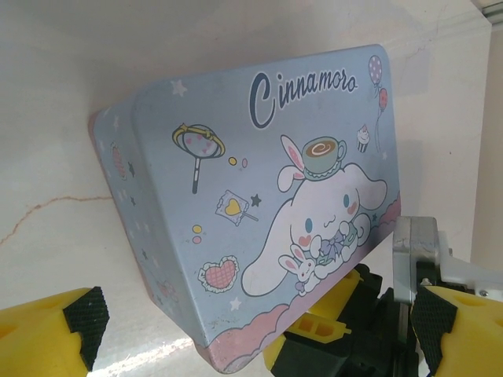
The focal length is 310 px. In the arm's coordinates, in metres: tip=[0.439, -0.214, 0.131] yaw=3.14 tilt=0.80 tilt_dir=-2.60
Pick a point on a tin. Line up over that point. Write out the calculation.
Tin: at (259, 197)
Going straight down, the gripper lands at: (196, 273)
Gap right in the image ≈ 0.032 m
Gap up in the image ≈ 0.028 m
Image right, in the arm's axes = (cos(yaw), sin(yaw)) = (cos(3.14), sin(3.14)) = (-1.000, 0.002)
Image up, in the arm's axes = (-sin(yaw), cos(yaw)) = (-0.002, -1.000)
Move = gap right * image right + gap up * image up = 0.032 * (-1.000, 0.002) + 0.028 * (-0.002, -1.000) = (-0.032, -0.028) m
Target = tip + move = (0.439, -0.214) + (-0.032, -0.028) = (0.407, -0.242) m
Length of the move = sqrt((-0.032)^2 + (-0.028)^2) = 0.043 m
Already lined up (within 0.02 m)? 0.043 >= 0.02, so no
